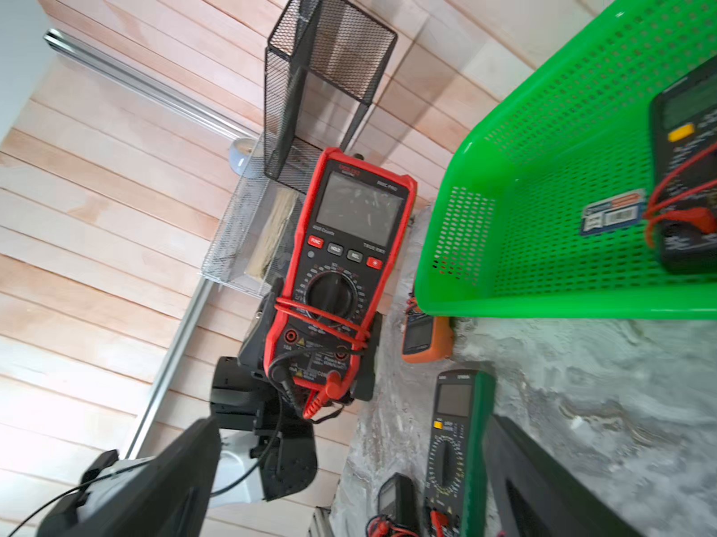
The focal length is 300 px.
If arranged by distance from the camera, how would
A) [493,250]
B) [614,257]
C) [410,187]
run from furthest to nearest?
[493,250]
[614,257]
[410,187]

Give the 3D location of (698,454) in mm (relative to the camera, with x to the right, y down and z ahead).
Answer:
(218, 111, 197)

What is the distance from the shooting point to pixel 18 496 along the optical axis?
1.837 ft

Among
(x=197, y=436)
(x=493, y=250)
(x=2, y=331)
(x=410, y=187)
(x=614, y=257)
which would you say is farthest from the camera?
(x=2, y=331)

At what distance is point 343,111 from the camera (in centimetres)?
60.3

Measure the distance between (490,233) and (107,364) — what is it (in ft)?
2.56

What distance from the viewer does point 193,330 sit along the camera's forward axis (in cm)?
67.5

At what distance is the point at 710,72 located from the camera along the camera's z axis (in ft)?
0.78

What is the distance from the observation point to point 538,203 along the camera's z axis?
40.2 centimetres

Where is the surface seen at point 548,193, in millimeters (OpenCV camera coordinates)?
(247, -91, 392)

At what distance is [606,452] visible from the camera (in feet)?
0.80

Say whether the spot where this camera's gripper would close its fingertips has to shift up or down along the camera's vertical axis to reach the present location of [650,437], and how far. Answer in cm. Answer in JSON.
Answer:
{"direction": "down", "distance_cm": 6.4}

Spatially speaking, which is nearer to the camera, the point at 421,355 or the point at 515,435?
the point at 515,435

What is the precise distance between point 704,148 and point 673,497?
8.74 inches

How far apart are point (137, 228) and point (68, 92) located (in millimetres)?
319

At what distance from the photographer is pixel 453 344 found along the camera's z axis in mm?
473

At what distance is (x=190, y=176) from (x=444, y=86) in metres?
0.59

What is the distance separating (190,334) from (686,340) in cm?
76.1

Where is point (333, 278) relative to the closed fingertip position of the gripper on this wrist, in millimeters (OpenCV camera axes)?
(-17, -43, 120)

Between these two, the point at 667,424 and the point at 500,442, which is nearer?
the point at 500,442

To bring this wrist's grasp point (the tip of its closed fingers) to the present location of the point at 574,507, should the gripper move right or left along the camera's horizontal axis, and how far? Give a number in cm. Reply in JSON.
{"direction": "right", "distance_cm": 4.5}

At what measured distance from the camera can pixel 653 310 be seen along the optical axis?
0.534ft

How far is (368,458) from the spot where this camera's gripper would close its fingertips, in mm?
578

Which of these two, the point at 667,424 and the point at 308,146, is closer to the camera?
the point at 667,424

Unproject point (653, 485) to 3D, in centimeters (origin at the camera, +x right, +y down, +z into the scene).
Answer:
(20.3, 13.9, 21.1)

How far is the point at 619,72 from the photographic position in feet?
0.96

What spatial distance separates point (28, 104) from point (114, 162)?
0.20 metres
